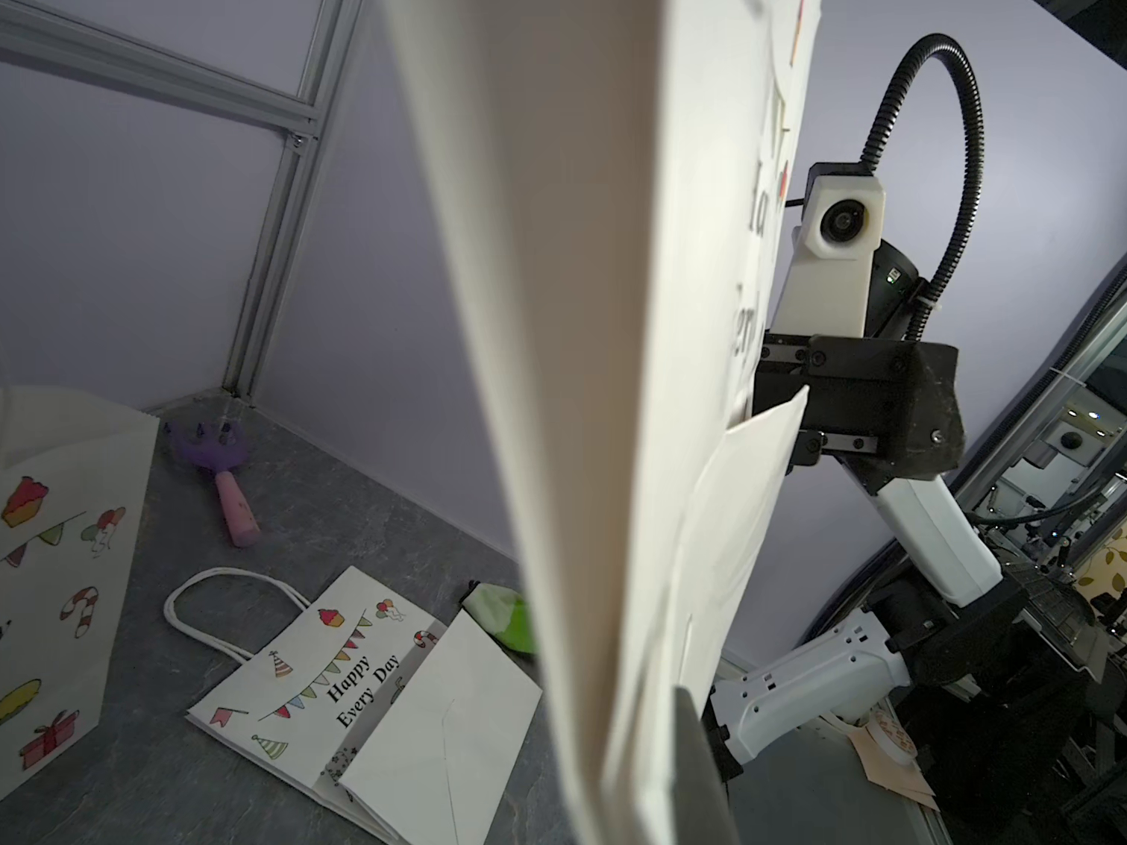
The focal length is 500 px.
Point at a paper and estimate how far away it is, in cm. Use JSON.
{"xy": [430, 770], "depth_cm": 46.9}
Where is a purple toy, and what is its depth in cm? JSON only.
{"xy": [221, 453], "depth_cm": 61.9}
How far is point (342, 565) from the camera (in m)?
0.616
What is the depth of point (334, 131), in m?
0.664
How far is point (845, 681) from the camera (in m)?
0.484
